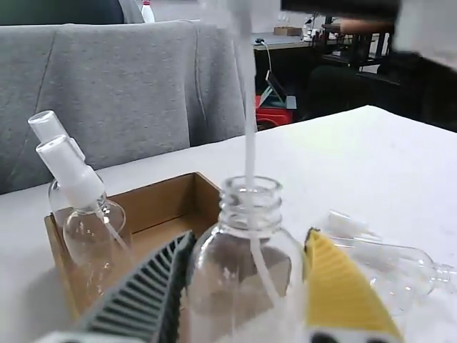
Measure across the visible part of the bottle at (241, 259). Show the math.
Physical span ≈ 3.9 cm
Edges: (190, 259), (304, 259)
Apparent span = 304 - 190 = 114 px
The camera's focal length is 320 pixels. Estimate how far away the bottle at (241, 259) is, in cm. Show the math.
Depth = focal length × physical span / apparent span = 320 × 3.9 / 114 = 10.9 cm
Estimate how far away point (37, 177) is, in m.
0.466
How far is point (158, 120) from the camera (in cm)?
49.9
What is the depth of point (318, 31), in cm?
209.4
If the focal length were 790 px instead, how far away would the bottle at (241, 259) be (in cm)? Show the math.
Depth = focal length × physical span / apparent span = 790 × 3.9 / 114 = 27.0 cm
